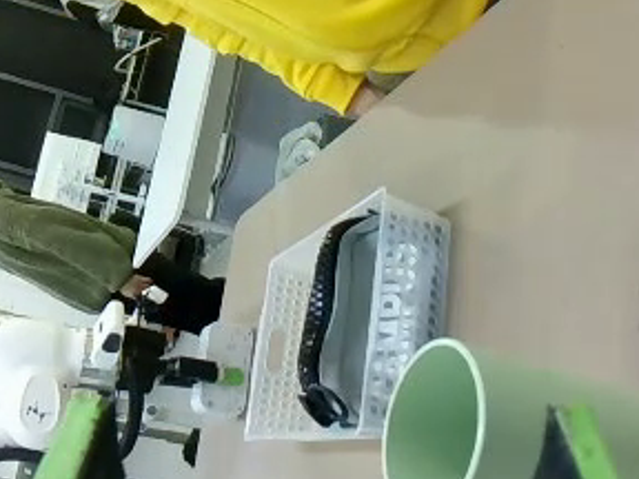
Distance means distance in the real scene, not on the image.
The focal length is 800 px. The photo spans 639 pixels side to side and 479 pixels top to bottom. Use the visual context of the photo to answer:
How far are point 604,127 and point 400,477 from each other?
29.3 cm

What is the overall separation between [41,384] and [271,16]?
546 mm

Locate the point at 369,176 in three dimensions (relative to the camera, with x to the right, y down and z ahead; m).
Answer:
(0.057, -0.071, 0.909)

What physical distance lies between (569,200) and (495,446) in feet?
0.923

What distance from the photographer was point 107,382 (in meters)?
1.043

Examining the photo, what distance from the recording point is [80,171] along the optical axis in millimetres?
4810

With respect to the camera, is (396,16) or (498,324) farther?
(396,16)

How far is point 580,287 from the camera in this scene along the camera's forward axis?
527mm

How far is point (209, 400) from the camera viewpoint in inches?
45.07

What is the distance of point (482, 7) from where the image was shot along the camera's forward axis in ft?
2.762

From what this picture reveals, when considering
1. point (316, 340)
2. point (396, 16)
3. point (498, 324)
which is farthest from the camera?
point (396, 16)

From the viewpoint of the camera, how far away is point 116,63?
19.698 ft

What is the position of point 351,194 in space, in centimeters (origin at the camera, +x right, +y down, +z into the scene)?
(3.8, -5.4, 95.0)

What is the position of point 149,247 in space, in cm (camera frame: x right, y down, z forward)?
(-46.3, 2.4, 216.0)

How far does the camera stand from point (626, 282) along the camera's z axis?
48.5 centimetres

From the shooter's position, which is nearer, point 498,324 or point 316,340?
point 498,324

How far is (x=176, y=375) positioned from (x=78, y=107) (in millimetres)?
5194

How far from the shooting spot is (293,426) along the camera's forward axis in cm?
82.6

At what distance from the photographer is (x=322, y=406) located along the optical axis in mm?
646

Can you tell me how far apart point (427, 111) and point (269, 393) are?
0.351m

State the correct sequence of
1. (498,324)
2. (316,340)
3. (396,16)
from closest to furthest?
(498,324)
(316,340)
(396,16)

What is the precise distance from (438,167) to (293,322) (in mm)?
257

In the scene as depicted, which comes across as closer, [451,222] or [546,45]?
[546,45]
